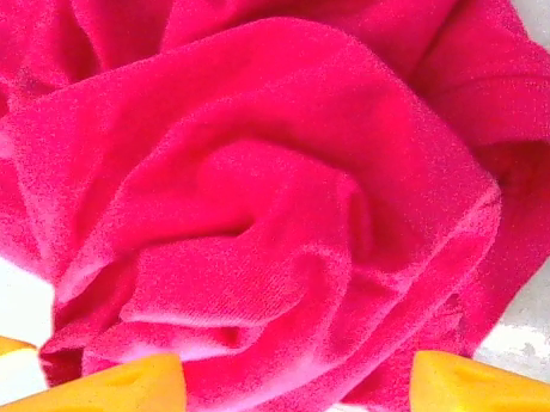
The spot at x=337, y=184 sits 12.0 cm from the camera.
Of the spot at x=466, y=206 and the spot at x=457, y=121, the more distant from the viewpoint is the spot at x=457, y=121.
Going straight from the spot at x=287, y=338 to the spot at x=24, y=383 covers 27.3 cm.
In camera coordinates, the spot at x=287, y=338 has a depth of 12.7 cm.
Seen from the camera, the spot at x=463, y=275 lies at a depth of 13.4 cm.
The spot at x=319, y=308 is at a depth of 12.1 cm.
